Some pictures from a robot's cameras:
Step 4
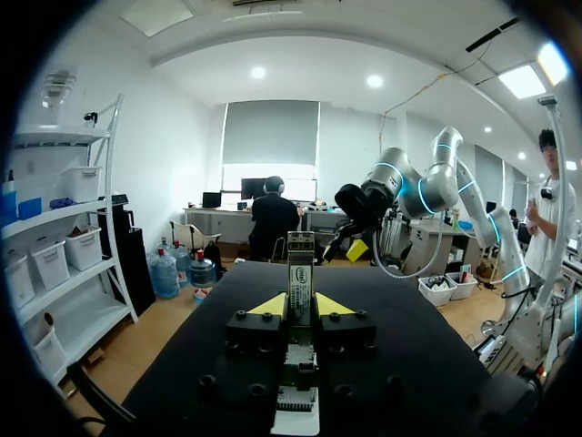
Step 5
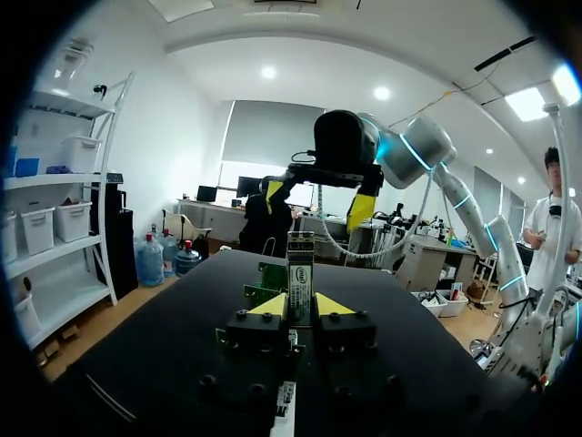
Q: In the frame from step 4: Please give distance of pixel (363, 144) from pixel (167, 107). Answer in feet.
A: 10.0
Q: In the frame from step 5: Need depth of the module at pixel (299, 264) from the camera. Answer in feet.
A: 0.4
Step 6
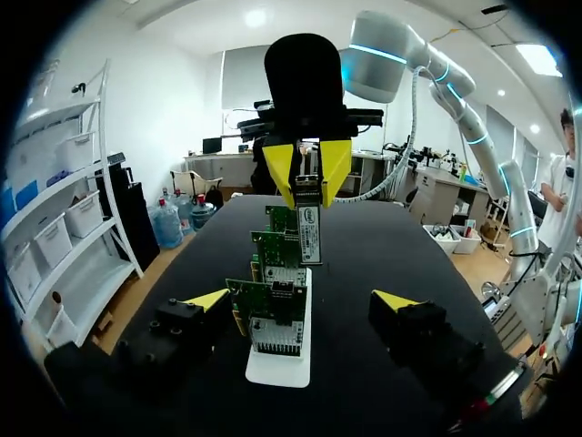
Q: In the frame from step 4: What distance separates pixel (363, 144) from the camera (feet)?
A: 9.5
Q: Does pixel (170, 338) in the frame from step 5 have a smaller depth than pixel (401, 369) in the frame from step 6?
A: Nope.
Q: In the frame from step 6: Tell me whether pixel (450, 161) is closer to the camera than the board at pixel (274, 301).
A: Nope.
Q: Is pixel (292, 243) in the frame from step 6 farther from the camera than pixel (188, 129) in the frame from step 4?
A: Nope.
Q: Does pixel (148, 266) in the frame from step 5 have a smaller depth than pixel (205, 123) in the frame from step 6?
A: Yep.
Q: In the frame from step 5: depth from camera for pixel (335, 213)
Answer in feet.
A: 10.0
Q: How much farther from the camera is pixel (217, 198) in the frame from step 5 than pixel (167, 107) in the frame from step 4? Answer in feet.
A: 4.4
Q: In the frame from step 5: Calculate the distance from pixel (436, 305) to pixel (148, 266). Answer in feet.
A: 9.1
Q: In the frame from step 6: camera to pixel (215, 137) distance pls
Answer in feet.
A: 9.3
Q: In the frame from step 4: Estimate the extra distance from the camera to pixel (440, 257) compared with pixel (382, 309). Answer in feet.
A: 4.1
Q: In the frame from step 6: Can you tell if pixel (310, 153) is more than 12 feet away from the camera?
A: Nope.
